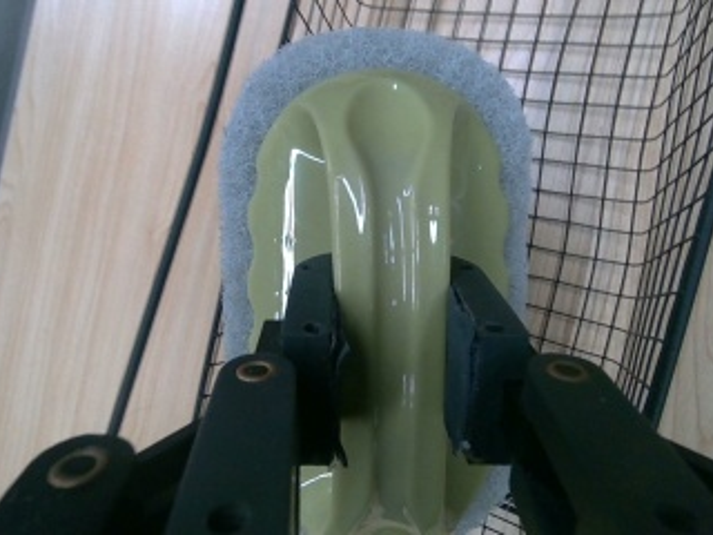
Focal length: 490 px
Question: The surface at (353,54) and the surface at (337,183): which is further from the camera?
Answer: the surface at (353,54)

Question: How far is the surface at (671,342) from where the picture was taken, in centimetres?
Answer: 12.6 cm

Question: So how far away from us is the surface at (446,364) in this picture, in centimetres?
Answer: 9.0 cm

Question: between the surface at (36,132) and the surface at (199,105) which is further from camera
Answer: the surface at (36,132)

